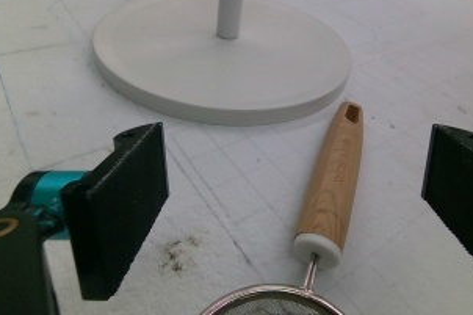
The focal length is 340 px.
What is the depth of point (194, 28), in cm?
29.1
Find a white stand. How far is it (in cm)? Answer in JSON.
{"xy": [263, 77], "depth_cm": 24.6}
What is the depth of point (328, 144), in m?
0.191
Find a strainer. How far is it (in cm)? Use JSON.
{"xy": [267, 300], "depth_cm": 12.6}
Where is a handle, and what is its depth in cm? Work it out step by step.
Pixel: (332, 184)
Endpoints: (311, 178), (354, 189)
Span in pixels = √((354 − 311)² + (189 − 178)²) = 44 px
Physical span ≈ 2.1 cm
Depth = focal length × physical span ÷ span in pixels = 340 × 2.1 ÷ 44 = 16.2 cm
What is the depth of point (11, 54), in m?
0.243
